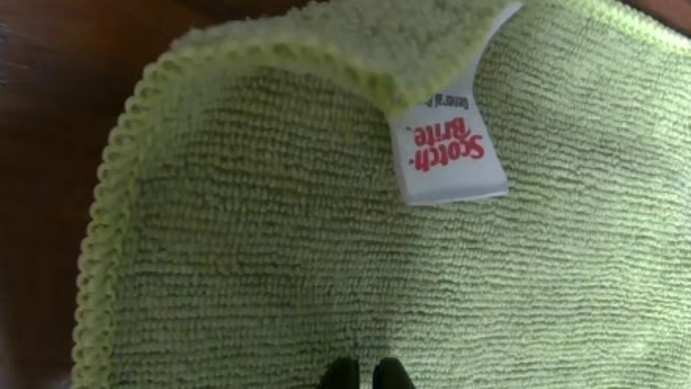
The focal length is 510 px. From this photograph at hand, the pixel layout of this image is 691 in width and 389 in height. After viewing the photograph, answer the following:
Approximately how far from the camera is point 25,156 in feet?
0.240

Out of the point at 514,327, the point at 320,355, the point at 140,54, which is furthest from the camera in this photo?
the point at 514,327

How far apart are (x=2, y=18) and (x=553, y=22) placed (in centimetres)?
9.4

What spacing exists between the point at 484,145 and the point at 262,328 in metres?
0.051

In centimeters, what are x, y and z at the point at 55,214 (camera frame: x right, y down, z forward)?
(-4.3, 0.3, 7.7)

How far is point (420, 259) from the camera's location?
3.99 inches

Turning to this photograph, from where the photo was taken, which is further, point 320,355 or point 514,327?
point 514,327

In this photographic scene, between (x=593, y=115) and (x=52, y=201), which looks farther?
(x=593, y=115)

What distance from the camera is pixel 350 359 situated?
0.092m

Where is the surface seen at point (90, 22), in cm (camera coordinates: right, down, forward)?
(-3.6, -2.4, 7.2)

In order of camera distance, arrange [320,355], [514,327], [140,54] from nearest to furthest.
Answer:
[140,54]
[320,355]
[514,327]

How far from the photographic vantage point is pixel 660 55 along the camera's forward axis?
0.116 m

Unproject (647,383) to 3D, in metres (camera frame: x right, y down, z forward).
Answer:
(0.088, 0.055, 0.143)

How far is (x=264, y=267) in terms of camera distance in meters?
0.088

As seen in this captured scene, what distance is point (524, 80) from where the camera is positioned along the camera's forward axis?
0.338 ft

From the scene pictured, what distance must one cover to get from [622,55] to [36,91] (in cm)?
11.4

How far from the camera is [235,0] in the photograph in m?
0.079

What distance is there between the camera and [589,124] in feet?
0.374

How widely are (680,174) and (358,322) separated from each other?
0.318 feet

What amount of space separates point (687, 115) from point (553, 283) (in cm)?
5.6

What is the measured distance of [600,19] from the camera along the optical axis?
4.15 inches

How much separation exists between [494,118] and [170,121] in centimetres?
6.2

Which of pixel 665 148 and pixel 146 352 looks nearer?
pixel 146 352
